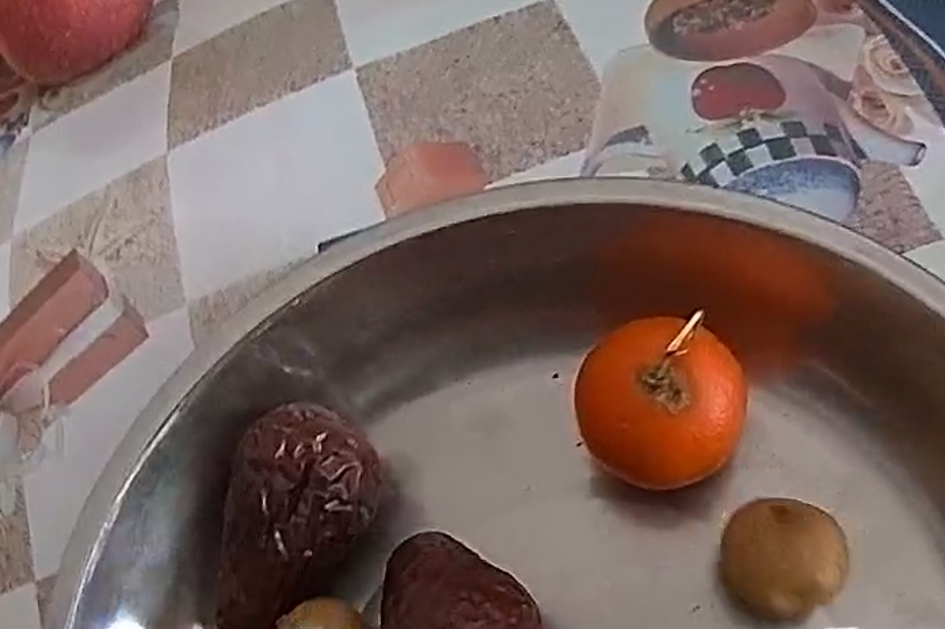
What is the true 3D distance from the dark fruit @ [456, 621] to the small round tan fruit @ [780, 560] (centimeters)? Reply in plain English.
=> The real-world distance between the dark fruit @ [456, 621] and the small round tan fruit @ [780, 560] is approximately 6.2 centimeters.
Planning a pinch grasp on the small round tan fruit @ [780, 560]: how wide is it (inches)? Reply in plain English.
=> The physical width of the small round tan fruit @ [780, 560] comes out to 1.0 inches.
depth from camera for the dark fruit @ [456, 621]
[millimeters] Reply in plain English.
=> In camera coordinates, the dark fruit @ [456, 621] has a depth of 146 millimeters.
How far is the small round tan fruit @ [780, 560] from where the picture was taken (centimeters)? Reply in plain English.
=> The small round tan fruit @ [780, 560] is at a depth of 15.6 centimeters.
